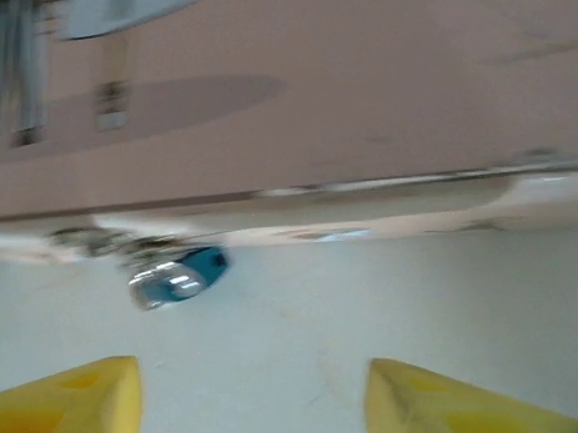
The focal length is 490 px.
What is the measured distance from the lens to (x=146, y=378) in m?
0.181

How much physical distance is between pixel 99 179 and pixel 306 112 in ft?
0.145

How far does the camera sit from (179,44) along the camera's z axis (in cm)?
9.4

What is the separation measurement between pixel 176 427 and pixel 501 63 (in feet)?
0.519

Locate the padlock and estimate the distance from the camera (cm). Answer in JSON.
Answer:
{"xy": [180, 276], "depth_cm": 16.2}

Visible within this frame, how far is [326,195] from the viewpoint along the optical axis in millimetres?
81

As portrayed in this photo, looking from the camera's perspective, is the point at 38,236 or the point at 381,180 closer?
the point at 381,180

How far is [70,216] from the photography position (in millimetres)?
97

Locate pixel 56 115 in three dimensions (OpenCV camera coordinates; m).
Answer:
(-0.051, -0.022, 0.103)

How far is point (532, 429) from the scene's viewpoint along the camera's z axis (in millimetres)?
70

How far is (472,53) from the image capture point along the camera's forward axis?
0.249 ft

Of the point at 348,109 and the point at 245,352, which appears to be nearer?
the point at 348,109

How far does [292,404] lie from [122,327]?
2.88 inches

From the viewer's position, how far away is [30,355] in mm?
201

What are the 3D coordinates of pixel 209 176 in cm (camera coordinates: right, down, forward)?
(-1.5, -0.7, 8.8)

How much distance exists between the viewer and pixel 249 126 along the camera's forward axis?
0.283 feet

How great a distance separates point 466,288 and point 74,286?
0.492 feet

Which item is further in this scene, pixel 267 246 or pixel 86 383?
pixel 267 246
